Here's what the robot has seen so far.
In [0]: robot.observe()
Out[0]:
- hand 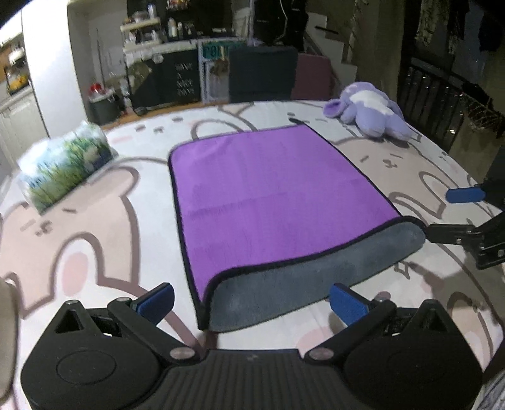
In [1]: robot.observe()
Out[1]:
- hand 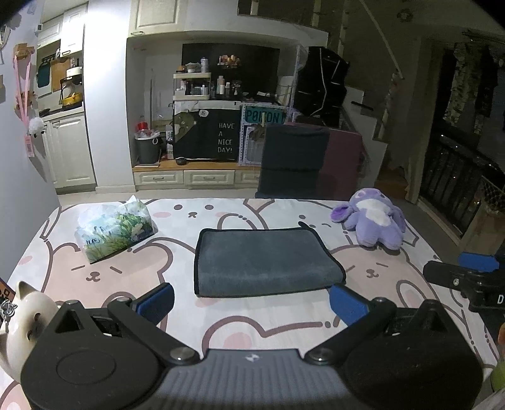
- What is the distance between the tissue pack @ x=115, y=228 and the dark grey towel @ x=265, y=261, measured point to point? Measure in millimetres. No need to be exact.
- Just about 332 millimetres.
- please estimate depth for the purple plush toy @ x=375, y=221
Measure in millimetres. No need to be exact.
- The depth is 566 millimetres.
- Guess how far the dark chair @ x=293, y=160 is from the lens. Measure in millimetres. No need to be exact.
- Depth: 1298 millimetres.
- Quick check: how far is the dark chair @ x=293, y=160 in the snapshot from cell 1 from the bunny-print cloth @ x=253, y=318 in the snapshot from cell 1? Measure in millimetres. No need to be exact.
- 1087 millimetres
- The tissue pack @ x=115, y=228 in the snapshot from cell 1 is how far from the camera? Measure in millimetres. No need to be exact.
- Roughly 448 millimetres from the viewpoint.
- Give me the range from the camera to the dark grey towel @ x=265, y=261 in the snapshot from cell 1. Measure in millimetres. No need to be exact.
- Somewhere near 493 millimetres.
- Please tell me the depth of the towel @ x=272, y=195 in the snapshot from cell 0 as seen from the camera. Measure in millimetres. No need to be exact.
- I'd say 308 millimetres.
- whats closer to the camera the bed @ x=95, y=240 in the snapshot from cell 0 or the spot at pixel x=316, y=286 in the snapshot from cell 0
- The spot at pixel x=316, y=286 in the snapshot from cell 0 is in front.
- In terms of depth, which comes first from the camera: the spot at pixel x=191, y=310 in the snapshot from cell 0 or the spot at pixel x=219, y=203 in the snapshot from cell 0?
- The closer one is the spot at pixel x=191, y=310 in the snapshot from cell 0.
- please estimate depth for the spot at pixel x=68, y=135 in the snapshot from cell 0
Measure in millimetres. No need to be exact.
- About 295 millimetres.
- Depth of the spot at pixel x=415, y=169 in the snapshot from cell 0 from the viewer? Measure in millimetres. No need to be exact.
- Roughly 392 millimetres.
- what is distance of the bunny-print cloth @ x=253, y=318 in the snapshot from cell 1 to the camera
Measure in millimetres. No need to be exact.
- Estimated at 391 millimetres.
